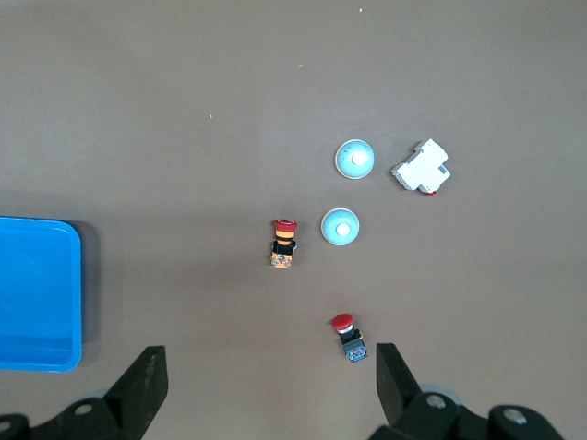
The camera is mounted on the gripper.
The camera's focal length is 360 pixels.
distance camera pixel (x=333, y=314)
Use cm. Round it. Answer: Maybe 63 centimeters.
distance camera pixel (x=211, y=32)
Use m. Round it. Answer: Depth: 0.57 meters.
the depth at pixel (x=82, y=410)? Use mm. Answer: It's 102 millimeters away.
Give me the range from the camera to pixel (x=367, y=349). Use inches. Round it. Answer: 25 inches, roughly.
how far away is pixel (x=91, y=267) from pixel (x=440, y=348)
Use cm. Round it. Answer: About 63 centimeters.
